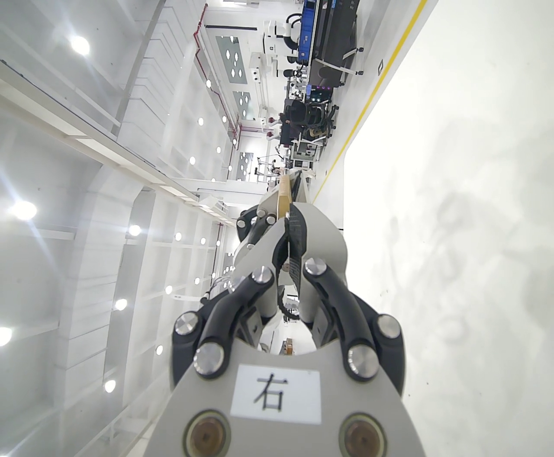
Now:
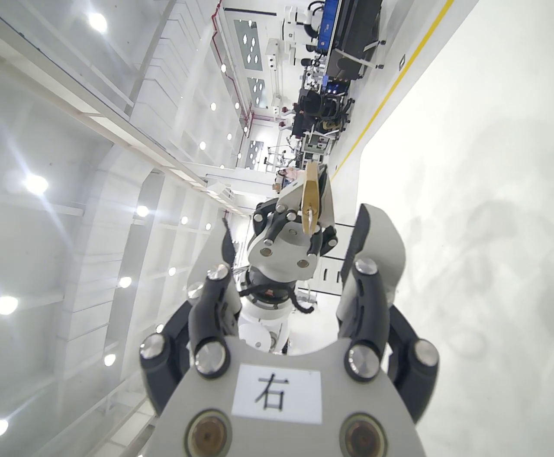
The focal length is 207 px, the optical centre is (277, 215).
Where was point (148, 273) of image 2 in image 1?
[144, 293]
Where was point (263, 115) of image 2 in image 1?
[251, 127]
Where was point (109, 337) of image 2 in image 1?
[108, 362]
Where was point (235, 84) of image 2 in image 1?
[221, 98]
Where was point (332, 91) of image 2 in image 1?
[316, 99]
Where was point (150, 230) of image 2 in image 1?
[143, 249]
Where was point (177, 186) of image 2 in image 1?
[169, 202]
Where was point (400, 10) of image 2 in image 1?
[374, 18]
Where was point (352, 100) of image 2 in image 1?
[336, 107]
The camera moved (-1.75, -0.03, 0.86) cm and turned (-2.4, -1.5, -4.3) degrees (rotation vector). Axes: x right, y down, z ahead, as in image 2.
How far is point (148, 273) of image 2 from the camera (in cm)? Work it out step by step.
In image 1: (144, 293)
Lens distortion: too large to triangulate
Depth ≈ 448.1 cm
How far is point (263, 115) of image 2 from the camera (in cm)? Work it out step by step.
In image 1: (251, 127)
Lens distortion: small
Without the rotation = (251, 127) rotated by (2.4, 1.5, 4.3) degrees = (263, 115)
Parallax in x = 263 − 263 = 0 px, too small to triangulate
Depth ≈ 694.7 cm
